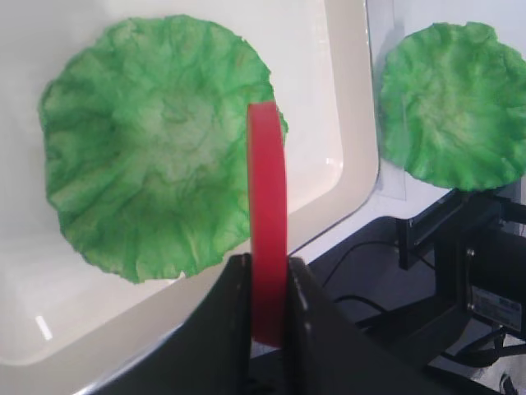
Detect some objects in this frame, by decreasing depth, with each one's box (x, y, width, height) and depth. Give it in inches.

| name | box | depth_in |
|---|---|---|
| green lettuce leaf | [380, 22, 146, 169] | 11.1 |
| white tray | [0, 0, 378, 395] | 7.5 |
| green lettuce leaf | [39, 16, 235, 266] | 7.0 |

